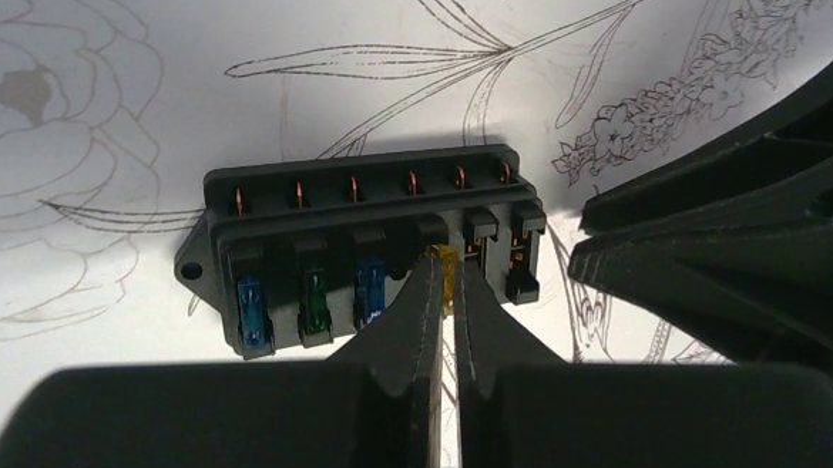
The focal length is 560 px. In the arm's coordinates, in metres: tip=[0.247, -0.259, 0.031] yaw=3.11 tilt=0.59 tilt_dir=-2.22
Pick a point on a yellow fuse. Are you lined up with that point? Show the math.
Yellow fuse: at (446, 252)
Where the gripper would land: (395, 219)
Offset right in the image ≈ 0.005 m
Offset up in the image ≈ 0.004 m
Image right, in the arm's axes = (cos(yaw), sin(yaw)) = (cos(3.11), sin(3.11)) = (-1.000, 0.032)
Image up, in the arm's axes = (-sin(yaw), cos(yaw)) = (-0.032, -1.000)
Move = offset right * image right + offset up * image up = 0.005 * (-1.000, 0.032) + 0.004 * (-0.032, -1.000) = (-0.005, -0.004) m
New position = tip + move = (0.247, -0.259) + (-0.005, -0.004) = (0.242, -0.263) m
Length of the move = sqrt((-0.005)^2 + (-0.004)^2) = 0.006 m
Lined up (within 0.02 m)? 0.006 < 0.02, so yes
